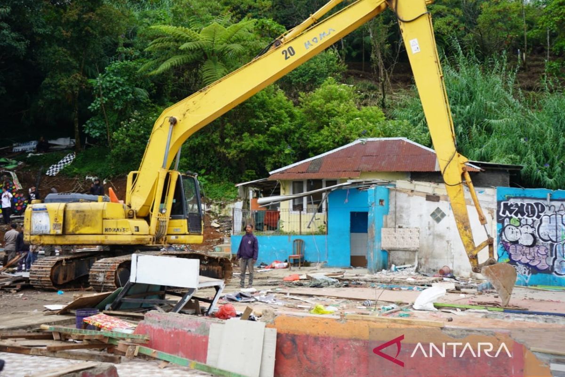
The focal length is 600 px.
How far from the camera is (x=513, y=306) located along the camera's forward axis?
41.0 feet

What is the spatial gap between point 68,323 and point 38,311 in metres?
2.03

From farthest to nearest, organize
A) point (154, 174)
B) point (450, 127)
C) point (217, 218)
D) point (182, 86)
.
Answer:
point (182, 86) → point (217, 218) → point (154, 174) → point (450, 127)

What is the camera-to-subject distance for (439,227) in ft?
66.4

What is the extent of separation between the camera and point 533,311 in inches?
457

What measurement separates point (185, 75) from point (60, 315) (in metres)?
24.3

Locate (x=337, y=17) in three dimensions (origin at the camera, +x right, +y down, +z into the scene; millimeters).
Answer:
(1298, -4015, 14078)

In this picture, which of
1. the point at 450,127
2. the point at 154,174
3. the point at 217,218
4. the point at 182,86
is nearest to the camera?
the point at 450,127

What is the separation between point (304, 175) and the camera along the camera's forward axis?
25594 mm

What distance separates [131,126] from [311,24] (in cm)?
2010

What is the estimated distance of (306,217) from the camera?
26.1m

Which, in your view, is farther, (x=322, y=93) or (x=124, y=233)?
(x=322, y=93)

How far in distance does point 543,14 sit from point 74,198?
36.2 meters

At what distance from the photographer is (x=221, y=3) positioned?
132ft

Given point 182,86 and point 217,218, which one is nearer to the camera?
point 217,218

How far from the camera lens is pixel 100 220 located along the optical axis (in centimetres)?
1487

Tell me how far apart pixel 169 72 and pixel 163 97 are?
9.34 feet

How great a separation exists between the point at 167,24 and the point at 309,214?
1507 cm

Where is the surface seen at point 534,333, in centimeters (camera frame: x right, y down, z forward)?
(409, 236, 976)

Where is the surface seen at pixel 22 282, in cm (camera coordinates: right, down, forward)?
(-700, 253, 1614)

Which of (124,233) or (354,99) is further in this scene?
(354,99)

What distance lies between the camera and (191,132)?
14.9 m

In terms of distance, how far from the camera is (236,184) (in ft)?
97.3
